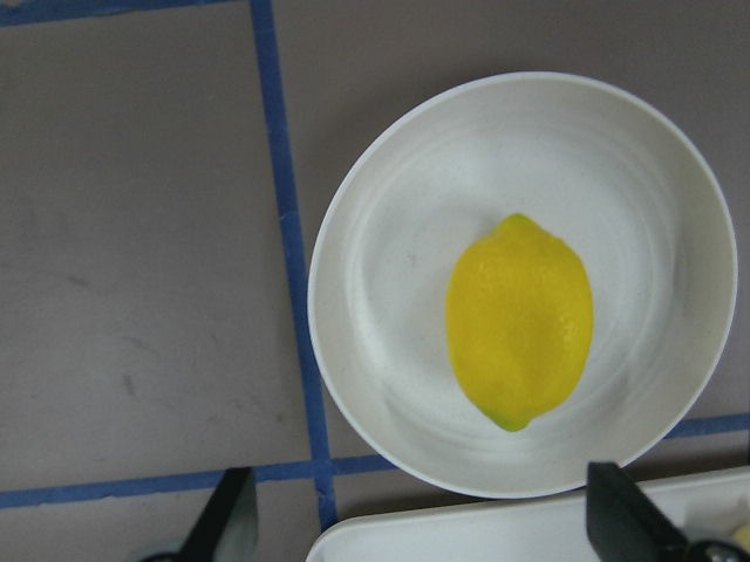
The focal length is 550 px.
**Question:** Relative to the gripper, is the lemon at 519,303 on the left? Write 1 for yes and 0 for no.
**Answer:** 0

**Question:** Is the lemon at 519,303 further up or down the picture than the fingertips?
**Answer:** up

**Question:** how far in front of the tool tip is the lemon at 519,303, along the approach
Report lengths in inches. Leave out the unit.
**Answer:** 2.3

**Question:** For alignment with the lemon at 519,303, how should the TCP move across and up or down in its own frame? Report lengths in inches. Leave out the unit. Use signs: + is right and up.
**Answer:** [1.7, 1.7]

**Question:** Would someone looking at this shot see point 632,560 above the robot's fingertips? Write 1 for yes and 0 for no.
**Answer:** 0

